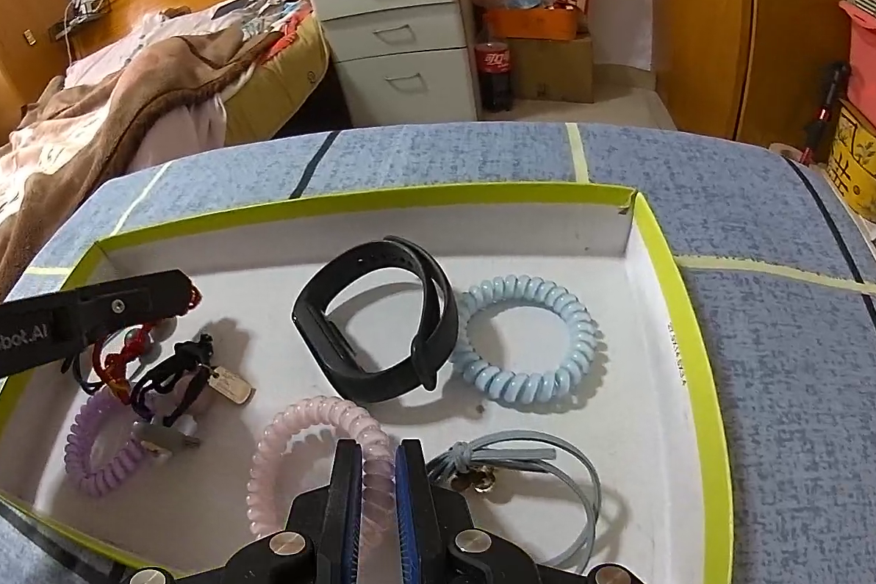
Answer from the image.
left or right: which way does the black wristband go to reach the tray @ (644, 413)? Right.
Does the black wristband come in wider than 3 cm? Yes.
